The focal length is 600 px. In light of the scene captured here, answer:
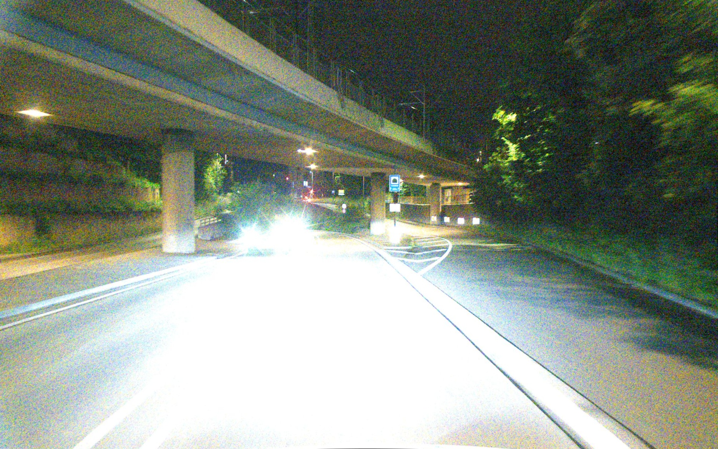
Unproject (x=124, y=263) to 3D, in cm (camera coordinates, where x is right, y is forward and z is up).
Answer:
(-776, 1946, -131)

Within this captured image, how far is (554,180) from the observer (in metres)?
26.9

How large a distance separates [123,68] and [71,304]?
7.50 m

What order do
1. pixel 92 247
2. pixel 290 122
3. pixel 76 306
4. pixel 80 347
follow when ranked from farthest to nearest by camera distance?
pixel 92 247
pixel 290 122
pixel 76 306
pixel 80 347

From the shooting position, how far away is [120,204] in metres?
41.7

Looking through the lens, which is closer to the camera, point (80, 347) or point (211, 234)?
point (80, 347)

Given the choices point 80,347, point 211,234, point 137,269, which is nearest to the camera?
point 80,347

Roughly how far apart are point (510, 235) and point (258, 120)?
2196 centimetres

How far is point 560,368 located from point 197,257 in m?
19.8

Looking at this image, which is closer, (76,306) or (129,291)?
(76,306)

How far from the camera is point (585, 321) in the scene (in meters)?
9.12

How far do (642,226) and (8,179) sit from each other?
29.0 metres

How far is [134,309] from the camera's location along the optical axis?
1034 cm

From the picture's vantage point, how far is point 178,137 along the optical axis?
2556 cm

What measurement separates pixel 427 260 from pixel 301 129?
423 inches

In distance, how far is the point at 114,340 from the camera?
25.3 ft

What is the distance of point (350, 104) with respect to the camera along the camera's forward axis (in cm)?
3009

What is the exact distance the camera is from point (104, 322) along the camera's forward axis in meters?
9.08

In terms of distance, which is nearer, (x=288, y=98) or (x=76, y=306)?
(x=76, y=306)

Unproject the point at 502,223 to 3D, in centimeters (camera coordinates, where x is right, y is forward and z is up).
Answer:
(1073, 4702, -18)

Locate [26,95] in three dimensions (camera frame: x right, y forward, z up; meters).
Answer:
(-10.09, 18.00, 3.57)

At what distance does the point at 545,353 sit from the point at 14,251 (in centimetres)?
2526

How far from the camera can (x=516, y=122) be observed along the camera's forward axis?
29334mm
